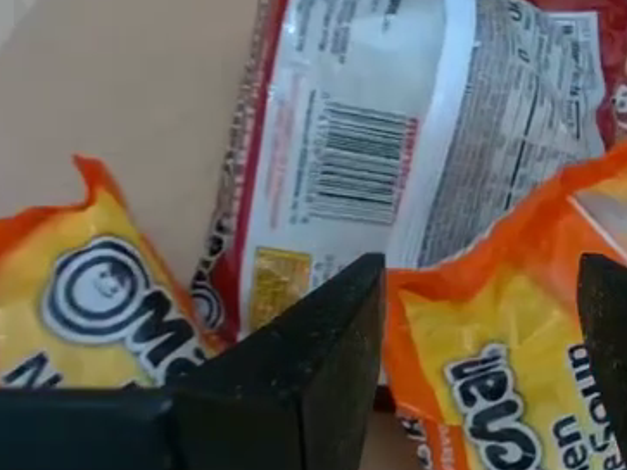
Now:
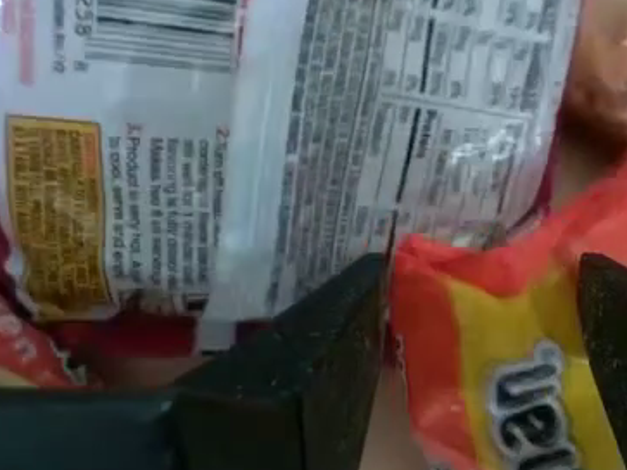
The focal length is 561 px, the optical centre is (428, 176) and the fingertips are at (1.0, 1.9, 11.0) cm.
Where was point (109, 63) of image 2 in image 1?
[321, 218]
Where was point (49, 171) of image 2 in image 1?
[276, 282]
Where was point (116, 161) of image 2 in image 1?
[316, 278]
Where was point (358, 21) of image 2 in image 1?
[466, 196]
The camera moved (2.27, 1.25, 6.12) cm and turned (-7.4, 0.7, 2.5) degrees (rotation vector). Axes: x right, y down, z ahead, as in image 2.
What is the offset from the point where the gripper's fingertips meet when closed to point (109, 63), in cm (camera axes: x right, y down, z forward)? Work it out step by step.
Same point in image 1: (321, 218)
Lens distortion: small
Corrected for the turn = (321, 218) rotated by (7.4, -0.7, -2.5) degrees = (314, 150)
Shift in x = 314 - 109 = 205 px
Pixels from centre = 314 - 428 = -114 px
Depth = (focal length * move right - pixels from centre * move ahead) / shift = (561 * 2.27 - (-114) * 6.12) / 205 = (1273.47 - (-697.68)) / 205 = 1971.15 / 205 = 9.6 cm
Right of the camera = (x - centre x) * depth / focal length = (109 - 428) * 9.6 / 561 = -5.5 cm
Down from the camera = (y - centre y) * depth / focal length = (63 - 176) * 9.6 / 561 = -1.9 cm
From the fingertips = (right, down, depth) - fingertips = (-5.5, -1.9, 9.6) - (1.0, 1.9, 11.0) = (-6.5, -3.8, -1.4) cm
Between the fingers? no
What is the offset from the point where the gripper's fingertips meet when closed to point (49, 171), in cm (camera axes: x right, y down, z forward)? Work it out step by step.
Same point in image 1: (276, 282)
Lens distortion: small
Corrected for the turn = (276, 282) rotated by (7.4, -0.7, -2.5) degrees = (274, 215)
Shift in x = 274 - 49 = 225 px
Pixels from centre = 274 - 428 = -154 px
Depth = (focal length * move right - pixels from centre * move ahead) / shift = (561 * 2.27 - (-154) * 6.12) / 225 = (1273.47 - (-942.48)) / 225 = 2215.95 / 225 = 9.8 cm
Right of the camera = (x - centre x) * depth / focal length = (49 - 428) * 9.8 / 561 = -6.6 cm
Down from the camera = (y - centre y) * depth / focal length = (171 - 176) * 9.8 / 561 = -0.1 cm
From the fingertips = (right, down, depth) - fingertips = (-6.6, -0.1, 9.8) - (1.0, 1.9, 11.0) = (-7.6, -2.0, -1.2) cm
Between the fingers? no
